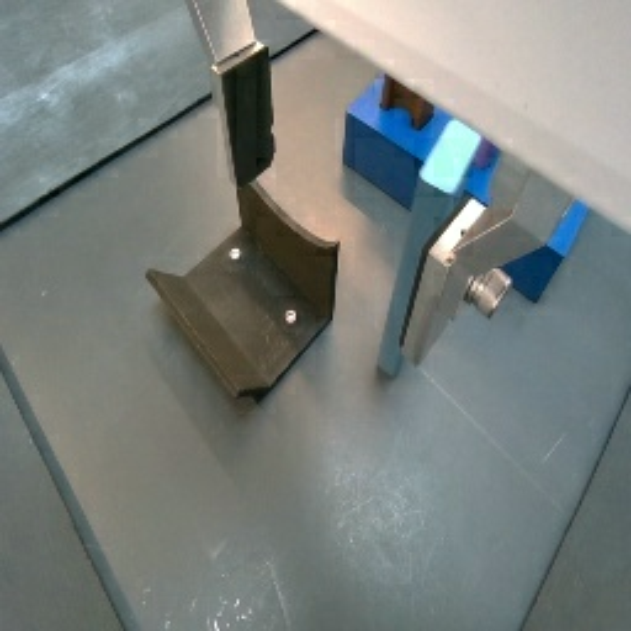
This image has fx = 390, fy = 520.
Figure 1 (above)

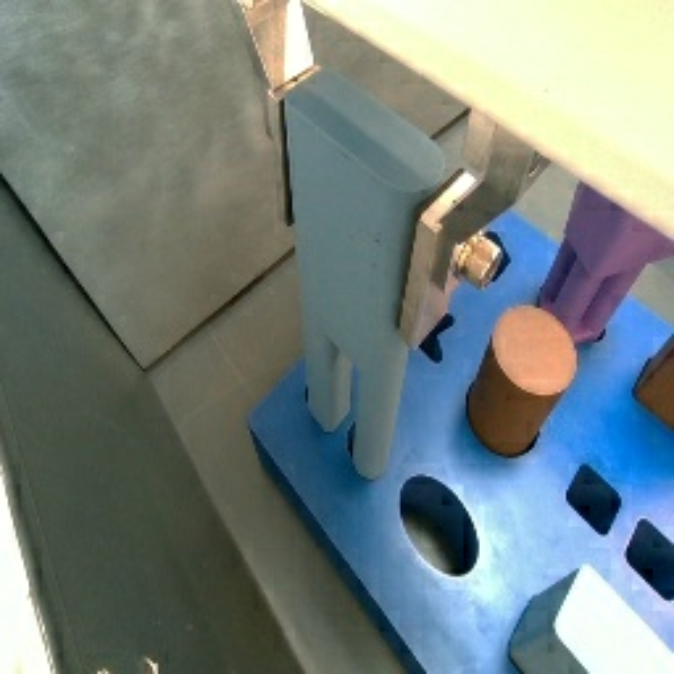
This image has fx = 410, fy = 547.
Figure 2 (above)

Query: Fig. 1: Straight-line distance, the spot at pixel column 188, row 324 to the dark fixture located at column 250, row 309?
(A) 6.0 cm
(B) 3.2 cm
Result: A
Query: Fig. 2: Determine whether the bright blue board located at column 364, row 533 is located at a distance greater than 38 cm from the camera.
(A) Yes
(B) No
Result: B
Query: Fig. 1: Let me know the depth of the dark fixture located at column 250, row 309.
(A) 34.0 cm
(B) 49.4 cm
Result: A
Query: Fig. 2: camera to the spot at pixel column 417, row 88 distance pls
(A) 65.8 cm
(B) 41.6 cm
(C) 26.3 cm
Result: B
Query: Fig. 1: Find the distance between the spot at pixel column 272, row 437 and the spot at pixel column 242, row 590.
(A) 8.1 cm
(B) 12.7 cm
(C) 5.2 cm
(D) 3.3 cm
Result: A
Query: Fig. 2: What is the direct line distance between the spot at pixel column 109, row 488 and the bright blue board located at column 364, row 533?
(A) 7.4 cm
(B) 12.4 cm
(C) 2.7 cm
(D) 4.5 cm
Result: B
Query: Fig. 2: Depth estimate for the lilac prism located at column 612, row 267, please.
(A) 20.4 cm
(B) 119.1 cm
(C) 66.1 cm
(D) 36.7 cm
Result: A
